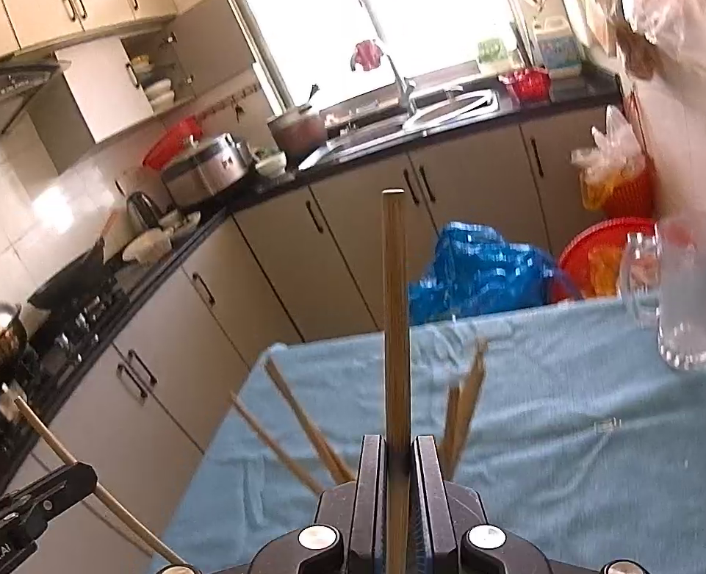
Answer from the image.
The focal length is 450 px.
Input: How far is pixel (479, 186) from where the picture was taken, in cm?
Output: 139.4 cm
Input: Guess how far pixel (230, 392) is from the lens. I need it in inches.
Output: 59.3 in
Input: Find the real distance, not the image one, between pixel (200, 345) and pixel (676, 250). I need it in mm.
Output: 1369 mm
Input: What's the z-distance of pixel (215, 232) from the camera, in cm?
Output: 160.3 cm
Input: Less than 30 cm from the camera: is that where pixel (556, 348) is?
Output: Nope
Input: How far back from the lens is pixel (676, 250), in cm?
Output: 33.7 cm
